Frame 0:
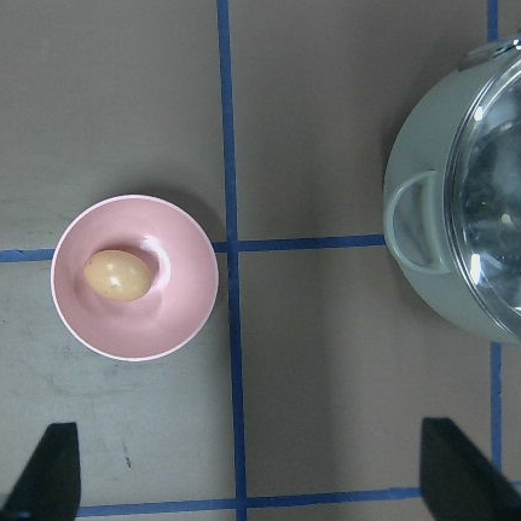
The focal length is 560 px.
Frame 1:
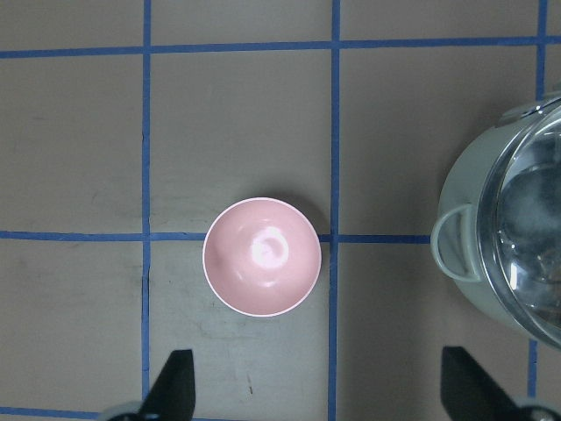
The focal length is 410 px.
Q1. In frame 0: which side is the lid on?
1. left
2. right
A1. 2

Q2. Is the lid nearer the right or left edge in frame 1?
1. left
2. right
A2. 2

